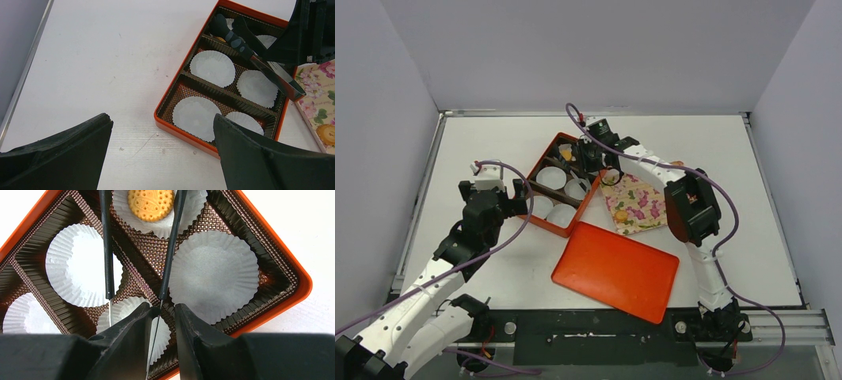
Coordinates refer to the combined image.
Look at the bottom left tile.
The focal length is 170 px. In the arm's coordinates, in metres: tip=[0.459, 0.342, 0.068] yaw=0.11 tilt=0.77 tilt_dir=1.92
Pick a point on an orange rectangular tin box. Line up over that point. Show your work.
Orange rectangular tin box: at (300, 285)
Spot straight below the gripper: (165, 303)
Gap right in the image: about 0.105 m
Gap up in the image: about 0.021 m
Image right, in the arm's axes = (cos(yaw), sin(yaw)) = (cos(0.11), sin(0.11)) = (0.994, 0.110)
Image up, in the arm's axes = (-sin(yaw), cos(yaw)) = (-0.110, 0.994)
Move = gap right * image right + gap up * image up = 0.105 * (0.994, 0.110) + 0.021 * (-0.110, 0.994) = (0.102, 0.032) m
Target = tip + move = (0.459, 0.342) + (0.102, 0.032) = (0.561, 0.374) m
Distance to move = sqrt(0.102^2 + 0.032^2) = 0.107 m
Lined up before the move (within 0.02 m)? 0.107 >= 0.02, so no
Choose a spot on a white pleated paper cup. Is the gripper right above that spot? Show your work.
White pleated paper cup: at (194, 211)
Spot straight below the gripper: (165, 303)
Gap right in the image: about 0.023 m
Gap up in the image: about 0.085 m
Image right, in the arm's axes = (cos(yaw), sin(yaw)) = (cos(0.11), sin(0.11)) = (0.994, 0.110)
Image up, in the arm's axes = (-sin(yaw), cos(yaw)) = (-0.110, 0.994)
Move = gap right * image right + gap up * image up = 0.023 * (0.994, 0.110) + 0.085 * (-0.110, 0.994) = (0.014, 0.087) m
Target = tip + move = (0.459, 0.342) + (0.014, 0.087) = (0.473, 0.429) m
Distance to move = sqrt(0.014^2 + 0.087^2) = 0.088 m
Lined up (within 0.02 m)? 0.088 >= 0.02, so no
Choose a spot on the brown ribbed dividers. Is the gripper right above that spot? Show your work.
Brown ribbed dividers: at (146, 253)
Spot straight below the gripper: (165, 303)
Gap right in the image: about -0.030 m
Gap up in the image: about 0.047 m
Image right, in the arm's axes = (cos(yaw), sin(yaw)) = (cos(0.11), sin(0.11)) = (0.994, 0.110)
Image up, in the arm's axes = (-sin(yaw), cos(yaw)) = (-0.110, 0.994)
Move = gap right * image right + gap up * image up = -0.030 * (0.994, 0.110) + 0.047 * (-0.110, 0.994) = (-0.035, 0.043) m
Target = tip + move = (0.459, 0.342) + (-0.035, 0.043) = (0.424, 0.385) m
Distance to move = sqrt((-0.035)^2 + 0.043^2) = 0.055 m
Lined up (within 0.02 m)? 0.055 >= 0.02, so no
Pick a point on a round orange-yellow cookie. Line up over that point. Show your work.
Round orange-yellow cookie: at (150, 204)
Spot straight below the gripper: (165, 303)
Gap right in the image: about -0.021 m
Gap up in the image: about 0.094 m
Image right, in the arm's axes = (cos(yaw), sin(yaw)) = (cos(0.11), sin(0.11)) = (0.994, 0.110)
Image up, in the arm's axes = (-sin(yaw), cos(yaw)) = (-0.110, 0.994)
Move = gap right * image right + gap up * image up = -0.021 * (0.994, 0.110) + 0.094 * (-0.110, 0.994) = (-0.031, 0.091) m
Target = tip + move = (0.459, 0.342) + (-0.031, 0.091) = (0.428, 0.433) m
Distance to move = sqrt((-0.031)^2 + 0.091^2) = 0.096 m
Lined up before the move (within 0.02 m)? 0.096 >= 0.02, so no
